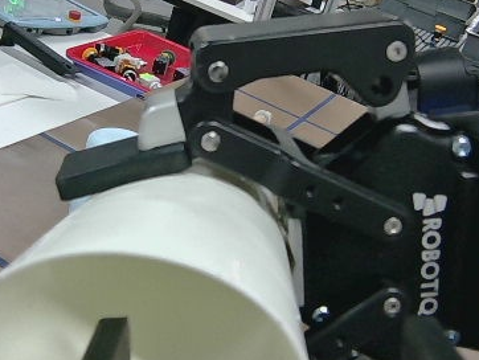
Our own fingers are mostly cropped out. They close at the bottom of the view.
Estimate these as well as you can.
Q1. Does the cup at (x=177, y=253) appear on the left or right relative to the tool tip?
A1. left

